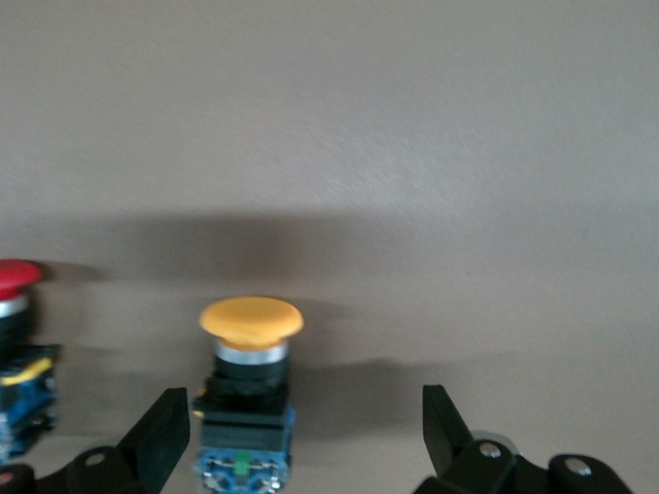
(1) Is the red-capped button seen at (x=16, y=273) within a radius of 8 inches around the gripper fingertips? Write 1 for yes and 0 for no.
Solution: 1
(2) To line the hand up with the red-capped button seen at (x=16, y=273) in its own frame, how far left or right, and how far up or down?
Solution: 4.7 inches left, 1.9 inches up
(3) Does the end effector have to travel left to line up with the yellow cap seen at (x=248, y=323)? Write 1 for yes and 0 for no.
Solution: 1
